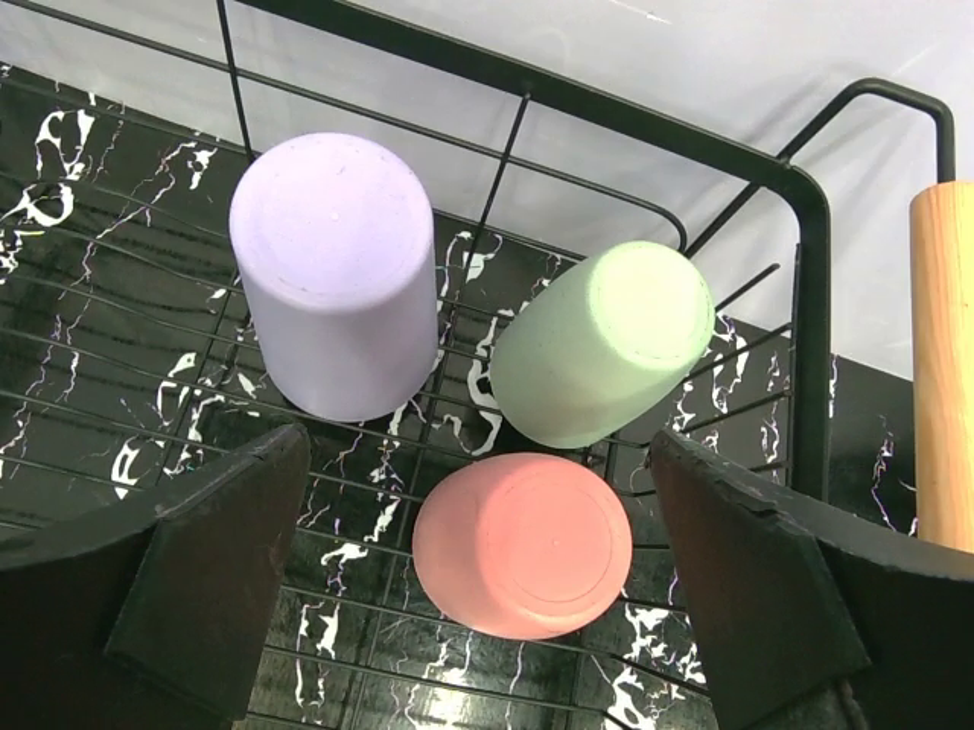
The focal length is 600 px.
1. For a two-finger grasp, how wide is the lilac cup? Roughly is fine. Say it as you would aloud.
two inches
2. Between the dish rack at pixel (x=802, y=464) and the wooden handle at pixel (x=941, y=212), how far is it? Roughly is fine. Say it as you would aloud.
three inches
3. Can you tell how far the wooden handle is from the camera? Roughly is fine. Say it as you would aloud.
seven inches
4. How much distance separates the camera from the lilac cup? Roughly is fine. Say it as you would aloud.
seven inches
